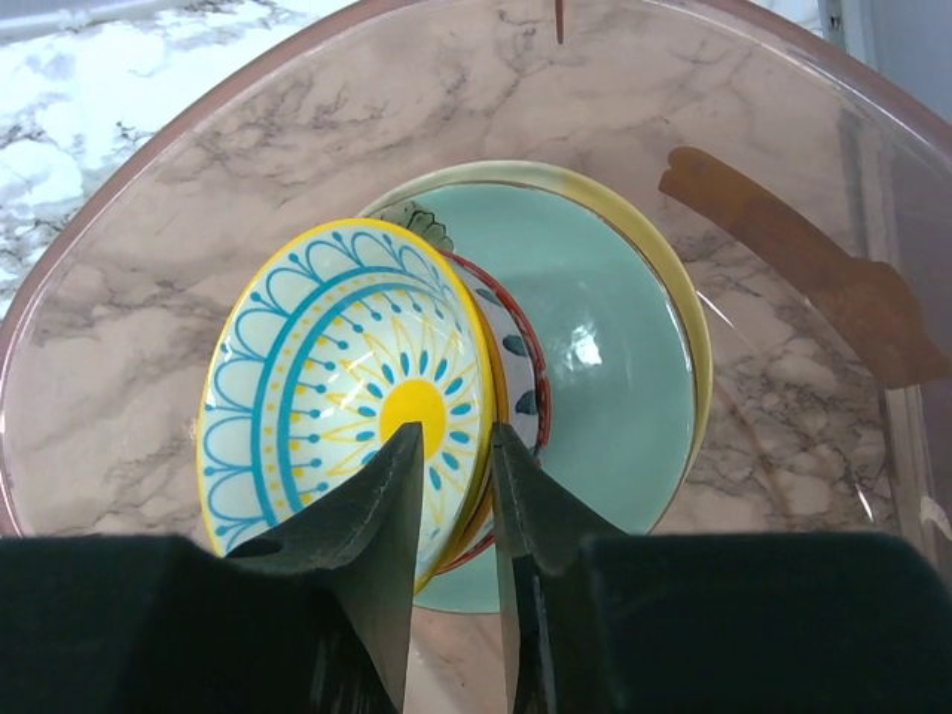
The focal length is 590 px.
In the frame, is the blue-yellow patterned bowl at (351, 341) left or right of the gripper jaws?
Left
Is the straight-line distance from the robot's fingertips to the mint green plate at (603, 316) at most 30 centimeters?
Yes
